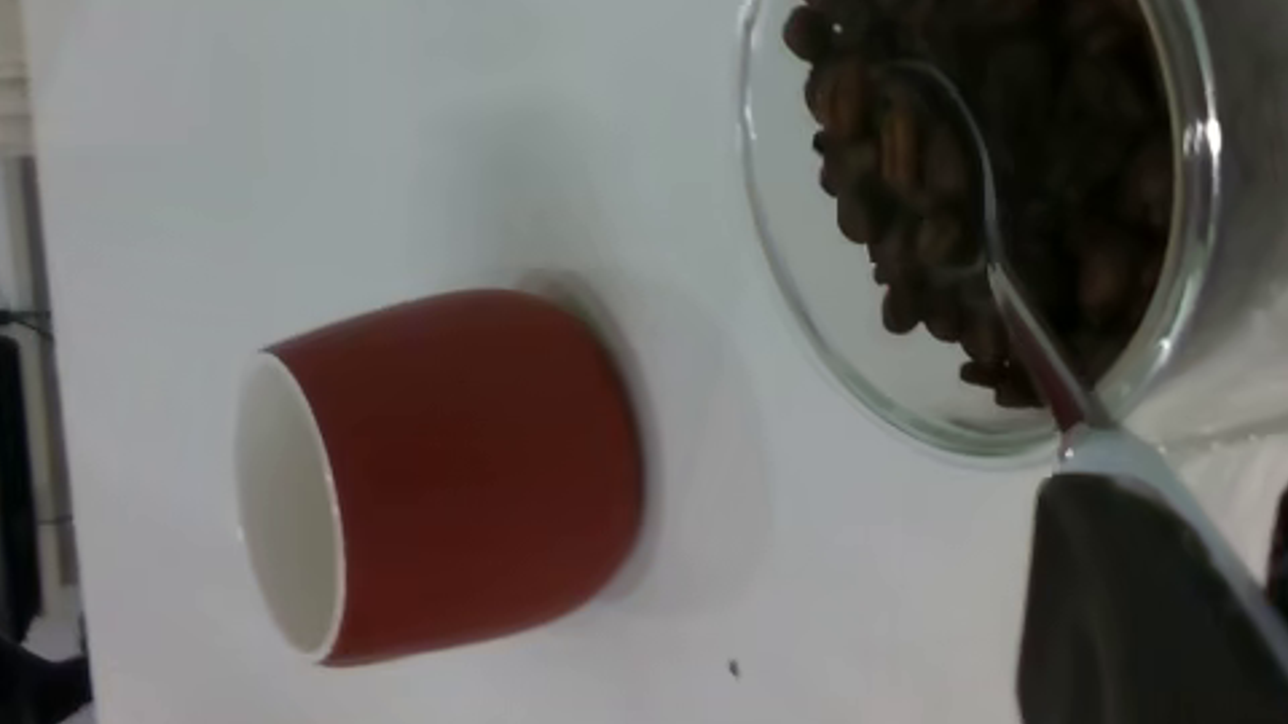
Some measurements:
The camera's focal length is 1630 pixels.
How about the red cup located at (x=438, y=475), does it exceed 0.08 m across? Yes
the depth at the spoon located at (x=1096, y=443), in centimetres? 19 cm
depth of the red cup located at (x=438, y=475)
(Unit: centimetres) 39 cm
